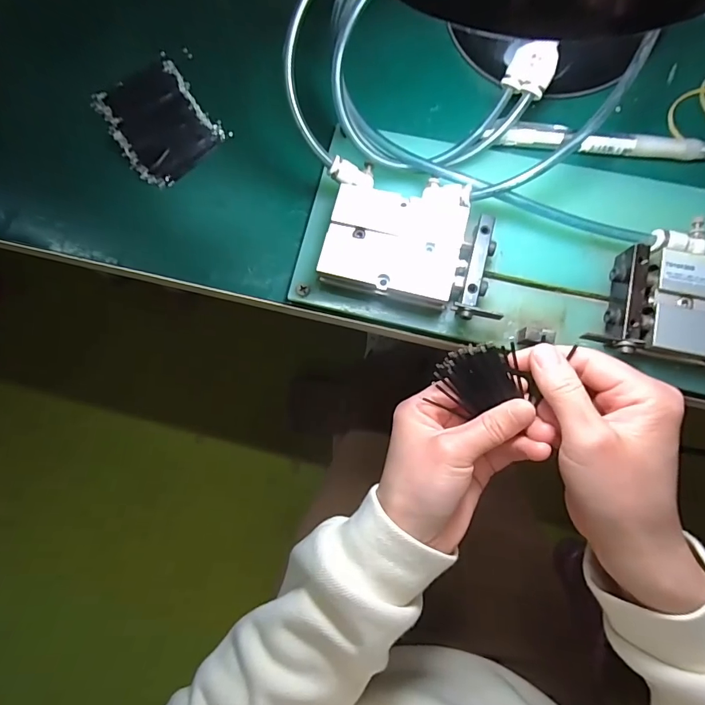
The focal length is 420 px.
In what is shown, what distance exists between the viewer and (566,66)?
0.902 feet

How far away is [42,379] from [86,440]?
0.289 metres

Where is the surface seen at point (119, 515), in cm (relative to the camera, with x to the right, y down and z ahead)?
(-77.7, 54.4, 140.3)

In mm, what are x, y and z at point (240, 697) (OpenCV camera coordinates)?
(-62, 191, 233)

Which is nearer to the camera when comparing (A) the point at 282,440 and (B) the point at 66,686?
(A) the point at 282,440

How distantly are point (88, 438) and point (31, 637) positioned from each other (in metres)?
0.539

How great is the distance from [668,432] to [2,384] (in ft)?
4.492

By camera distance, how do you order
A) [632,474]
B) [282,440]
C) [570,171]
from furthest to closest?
[282,440]
[570,171]
[632,474]

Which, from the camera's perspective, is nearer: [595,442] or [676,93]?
[595,442]

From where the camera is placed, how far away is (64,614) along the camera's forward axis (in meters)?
1.171

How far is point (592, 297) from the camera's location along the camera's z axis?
0.243 m

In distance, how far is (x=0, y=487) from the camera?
1105mm

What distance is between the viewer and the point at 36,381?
1157 millimetres

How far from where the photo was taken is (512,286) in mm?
247

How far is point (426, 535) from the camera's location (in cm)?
22.9

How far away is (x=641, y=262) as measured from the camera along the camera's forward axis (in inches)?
8.75

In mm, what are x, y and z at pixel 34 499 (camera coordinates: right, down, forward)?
(-897, 416, 1189)

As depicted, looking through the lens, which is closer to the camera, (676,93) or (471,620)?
(676,93)

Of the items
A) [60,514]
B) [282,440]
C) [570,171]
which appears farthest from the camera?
[60,514]

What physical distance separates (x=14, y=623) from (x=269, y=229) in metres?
1.429

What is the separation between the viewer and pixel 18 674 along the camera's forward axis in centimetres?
107.5

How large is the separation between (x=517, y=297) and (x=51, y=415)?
1395 mm

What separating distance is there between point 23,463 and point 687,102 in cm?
150.8
